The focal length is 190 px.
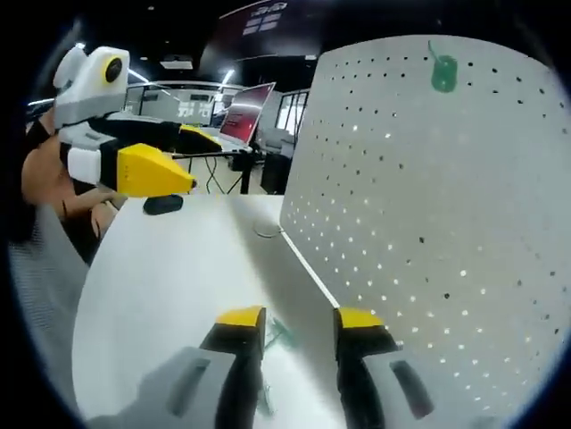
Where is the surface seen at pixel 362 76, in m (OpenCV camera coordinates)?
(0.084, -0.184, 0.181)

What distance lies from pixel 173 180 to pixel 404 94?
0.213 m

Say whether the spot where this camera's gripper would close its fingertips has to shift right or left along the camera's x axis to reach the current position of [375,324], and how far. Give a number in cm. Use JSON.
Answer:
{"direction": "right", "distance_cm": 2.8}

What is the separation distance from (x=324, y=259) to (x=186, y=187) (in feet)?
0.724

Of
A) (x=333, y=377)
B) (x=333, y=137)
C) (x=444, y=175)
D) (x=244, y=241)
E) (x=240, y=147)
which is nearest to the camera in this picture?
(x=444, y=175)

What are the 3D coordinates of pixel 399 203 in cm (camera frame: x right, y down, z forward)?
(9.9, -1.6, 16.4)

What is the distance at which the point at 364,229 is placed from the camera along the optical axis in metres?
0.205

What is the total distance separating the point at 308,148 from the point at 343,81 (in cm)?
12.7

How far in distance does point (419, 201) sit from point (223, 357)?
18.0 cm

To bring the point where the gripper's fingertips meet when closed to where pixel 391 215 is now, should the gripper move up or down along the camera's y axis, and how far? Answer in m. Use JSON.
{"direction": "up", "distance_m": 0.059}

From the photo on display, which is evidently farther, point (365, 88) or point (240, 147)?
point (240, 147)

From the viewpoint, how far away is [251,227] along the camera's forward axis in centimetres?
38.7

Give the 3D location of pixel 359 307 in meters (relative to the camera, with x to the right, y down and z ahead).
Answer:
(0.078, 0.108, 0.207)

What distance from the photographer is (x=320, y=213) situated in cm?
27.6

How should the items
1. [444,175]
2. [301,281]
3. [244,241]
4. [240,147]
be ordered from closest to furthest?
[444,175]
[301,281]
[244,241]
[240,147]

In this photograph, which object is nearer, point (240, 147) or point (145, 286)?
point (145, 286)

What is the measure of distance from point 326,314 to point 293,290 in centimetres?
5.9

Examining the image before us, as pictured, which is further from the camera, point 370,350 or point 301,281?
point 301,281

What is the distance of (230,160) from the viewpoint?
11.737 feet

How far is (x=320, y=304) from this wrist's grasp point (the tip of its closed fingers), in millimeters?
139

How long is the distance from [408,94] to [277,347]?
0.303 meters

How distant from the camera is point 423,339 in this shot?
0.416ft

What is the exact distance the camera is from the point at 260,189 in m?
2.831

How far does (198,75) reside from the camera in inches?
150.90

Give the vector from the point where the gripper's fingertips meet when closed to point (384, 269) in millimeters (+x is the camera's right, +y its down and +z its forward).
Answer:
(81, -3, 51)

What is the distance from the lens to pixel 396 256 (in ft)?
0.547

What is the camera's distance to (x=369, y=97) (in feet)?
0.588
